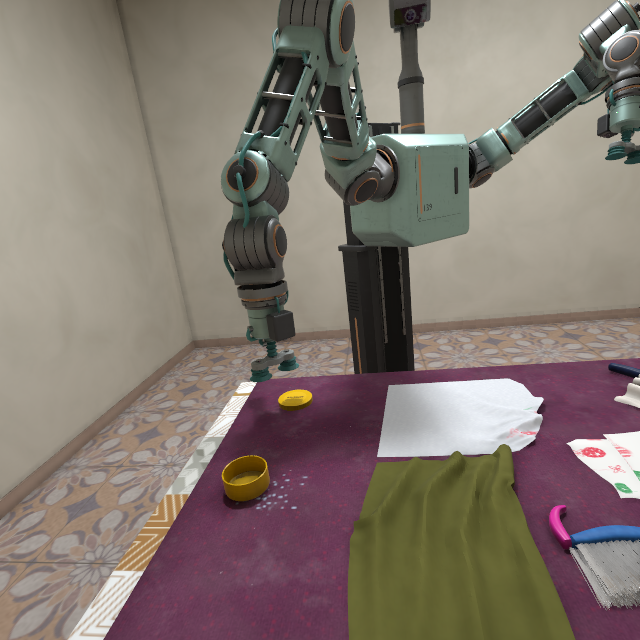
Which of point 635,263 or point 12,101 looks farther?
point 635,263

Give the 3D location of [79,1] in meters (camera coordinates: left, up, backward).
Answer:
(1.385, 1.835, -2.250)

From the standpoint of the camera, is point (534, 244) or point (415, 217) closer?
point (415, 217)

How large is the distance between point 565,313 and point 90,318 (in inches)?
123.39

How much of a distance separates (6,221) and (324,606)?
2054mm

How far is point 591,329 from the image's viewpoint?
2.689 meters

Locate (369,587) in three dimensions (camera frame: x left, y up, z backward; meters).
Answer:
(-0.038, -0.207, -0.302)

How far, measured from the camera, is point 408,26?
93.3cm

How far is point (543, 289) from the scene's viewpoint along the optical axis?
2831 millimetres

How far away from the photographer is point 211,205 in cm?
293.2

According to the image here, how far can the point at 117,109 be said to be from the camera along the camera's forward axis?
2.522 metres

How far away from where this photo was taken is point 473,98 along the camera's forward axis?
2.523m

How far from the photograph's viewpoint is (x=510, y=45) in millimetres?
2415

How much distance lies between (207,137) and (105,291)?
1.324 m

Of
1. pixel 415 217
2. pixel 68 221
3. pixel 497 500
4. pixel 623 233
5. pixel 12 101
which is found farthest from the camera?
pixel 623 233

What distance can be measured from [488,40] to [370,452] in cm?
288.9

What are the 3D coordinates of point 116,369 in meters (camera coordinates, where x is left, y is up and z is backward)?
(1.209, -0.294, -2.321)

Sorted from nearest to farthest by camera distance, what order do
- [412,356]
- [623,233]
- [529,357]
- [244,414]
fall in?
[244,414] → [412,356] → [529,357] → [623,233]

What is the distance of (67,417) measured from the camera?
6.354ft

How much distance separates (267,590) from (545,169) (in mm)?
3011

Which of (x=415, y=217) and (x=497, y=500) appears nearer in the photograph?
(x=497, y=500)

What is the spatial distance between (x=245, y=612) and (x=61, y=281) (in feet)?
6.951

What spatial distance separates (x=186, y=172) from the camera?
288.0cm
